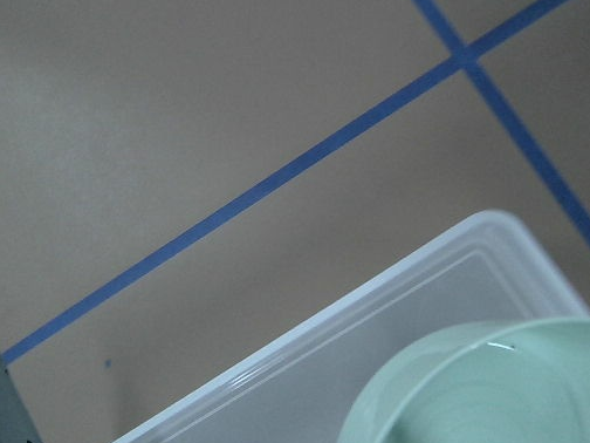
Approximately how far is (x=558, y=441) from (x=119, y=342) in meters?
0.287

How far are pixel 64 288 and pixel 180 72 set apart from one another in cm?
17.9

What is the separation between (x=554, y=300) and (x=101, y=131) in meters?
0.320

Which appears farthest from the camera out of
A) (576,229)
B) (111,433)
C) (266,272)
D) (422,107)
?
(111,433)

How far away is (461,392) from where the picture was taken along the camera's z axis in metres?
0.217

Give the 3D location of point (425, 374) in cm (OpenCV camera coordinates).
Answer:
(4.0, 4.7, 16.7)

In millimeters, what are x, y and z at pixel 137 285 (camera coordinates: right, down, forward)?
(-111, 45, 384)

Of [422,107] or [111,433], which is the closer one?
[422,107]

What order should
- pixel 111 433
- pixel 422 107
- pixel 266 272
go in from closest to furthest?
pixel 422 107 < pixel 266 272 < pixel 111 433

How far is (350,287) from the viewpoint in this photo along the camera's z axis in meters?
0.341

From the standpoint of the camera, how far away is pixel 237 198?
1.198ft

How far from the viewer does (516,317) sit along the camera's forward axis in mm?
312

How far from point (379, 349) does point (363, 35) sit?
0.196 metres

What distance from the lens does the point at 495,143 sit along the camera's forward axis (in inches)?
12.59

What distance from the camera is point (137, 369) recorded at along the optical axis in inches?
15.02

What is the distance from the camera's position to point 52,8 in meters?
0.412

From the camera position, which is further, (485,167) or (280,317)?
(280,317)

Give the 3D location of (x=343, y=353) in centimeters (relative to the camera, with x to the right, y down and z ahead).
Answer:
(3.0, 8.3, 34.0)

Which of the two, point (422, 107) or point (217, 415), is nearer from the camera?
point (422, 107)

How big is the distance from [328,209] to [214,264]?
3.40 inches

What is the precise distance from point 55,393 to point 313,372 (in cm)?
19.8

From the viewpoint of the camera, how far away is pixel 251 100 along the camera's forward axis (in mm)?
364

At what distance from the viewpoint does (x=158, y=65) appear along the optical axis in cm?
38.5
